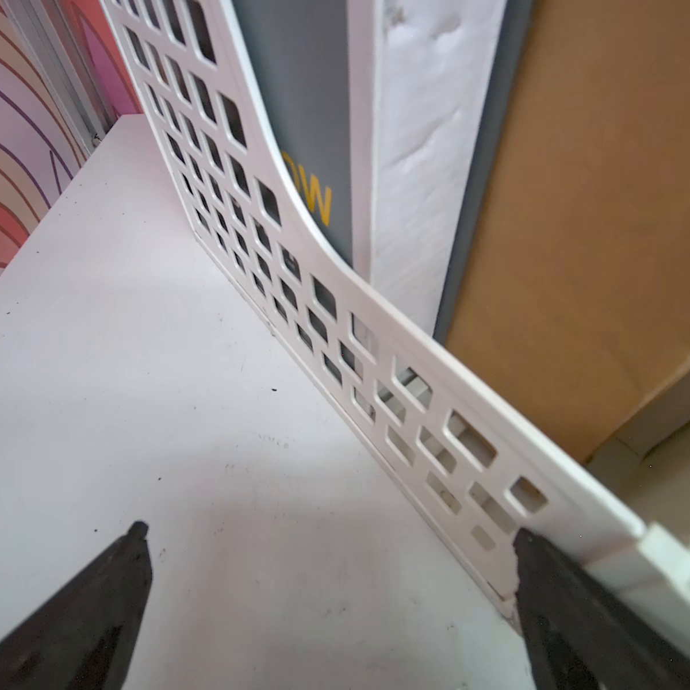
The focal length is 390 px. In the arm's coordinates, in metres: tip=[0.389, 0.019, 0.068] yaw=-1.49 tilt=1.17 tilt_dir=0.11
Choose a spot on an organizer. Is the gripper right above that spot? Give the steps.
Organizer: at (371, 358)
Going straight down, the gripper lands at: (337, 598)
Gap right in the image ≈ 0.015 m
Gap up in the image ≈ 0.050 m
Image right, in the arm's axes = (cos(yaw), sin(yaw)) = (cos(-1.49), sin(-1.49)) = (0.081, -0.997)
Image up, in the arm's axes = (-sin(yaw), cos(yaw)) = (0.997, 0.081)
Move = gap right × image right + gap up × image up = 0.015 × (0.081, -0.997) + 0.050 × (0.997, 0.081) = (0.051, -0.011) m
Target = tip + move = (0.389, 0.019) + (0.051, -0.011) = (0.440, 0.008) m
Distance to move = √(0.051² + (-0.011)²) = 0.052 m
Lined up (within 0.02 m)? 0.052 ≥ 0.02, so no
